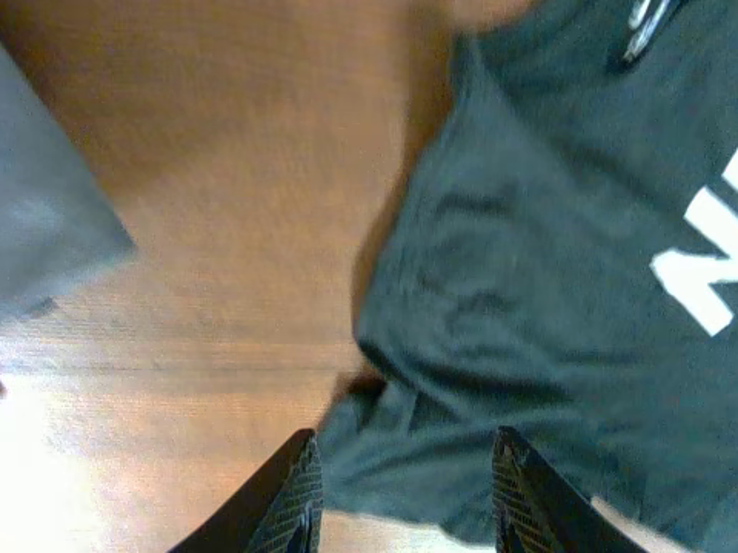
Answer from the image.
What depth would a depth sensor at the camera report for point x=143, y=120 in cm? Tell me briefly. Answer: Close to 23 cm.
What depth would a depth sensor at the camera report for point x=182, y=269 in cm? Tell me briefly. Answer: Close to 26 cm.
What depth would a depth sensor at the camera report for point x=618, y=440 in cm? Tell me briefly. Answer: Close to 33 cm.
What depth would a depth sensor at the camera report for point x=425, y=57 in cm? Tell me briefly. Answer: Close to 23 cm.
What depth would a depth sensor at the camera report for point x=649, y=180 in cm? Tell me briefly. Answer: Close to 26 cm.
What depth would a depth sensor at the camera report for point x=369, y=340 in cm? Tell me briefly. Answer: Close to 28 cm.
